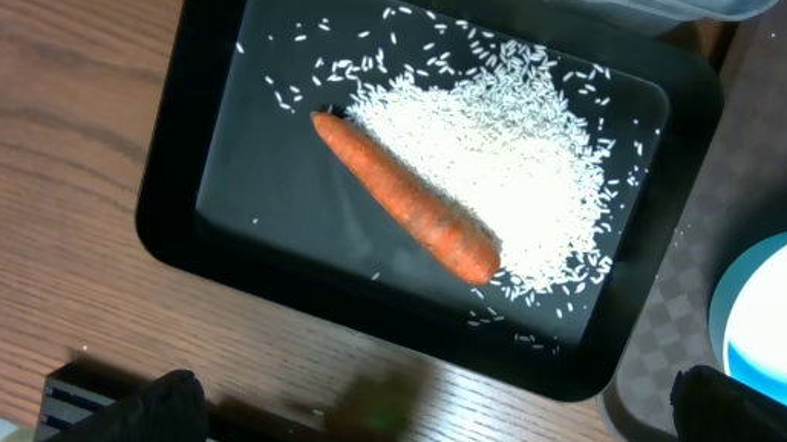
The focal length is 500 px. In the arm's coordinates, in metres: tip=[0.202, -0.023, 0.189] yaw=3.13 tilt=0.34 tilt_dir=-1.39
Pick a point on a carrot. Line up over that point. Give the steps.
Carrot: pixel (440, 227)
Where the gripper would land: (455, 245)
Offset right in the picture ≈ -0.008 m
Offset up in the picture ≈ 0.010 m
Picture right, in the arm's axes = (cos(yaw), sin(yaw)) = (cos(3.13), sin(3.13)) = (-1.000, 0.012)
Picture up, in the arm's axes = (-sin(yaw), cos(yaw)) = (-0.012, -1.000)
Move = offset right × picture right + offset up × picture up = -0.008 × (-1.000, 0.012) + 0.010 × (-0.012, -1.000) = (0.008, -0.010) m
Goal = tip + move = (0.202, -0.023) + (0.008, -0.010) = (0.210, -0.033) m
Distance to move = √(0.008² + (-0.010)²) = 0.013 m
Lined up to begin with (within 0.02 m)? 0.013 < 0.02, so yes
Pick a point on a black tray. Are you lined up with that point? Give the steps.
Black tray: pixel (276, 179)
Where the gripper would land: (455, 245)
Offset right in the picture ≈ -0.107 m
Offset up in the picture ≈ 0.033 m
Picture right, in the arm's axes = (cos(yaw), sin(yaw)) = (cos(3.13), sin(3.13)) = (-1.000, 0.012)
Picture up, in the arm's axes = (-sin(yaw), cos(yaw)) = (-0.012, -1.000)
Move = offset right × picture right + offset up × picture up = -0.107 × (-1.000, 0.012) + 0.033 × (-0.012, -1.000) = (0.107, -0.034) m
Goal = tip + move = (0.202, -0.023) + (0.107, -0.034) = (0.309, -0.057) m
Distance to move = √(0.107² + (-0.034)²) = 0.112 m
Lined up (within 0.02 m)? 0.112 ≥ 0.02, so no
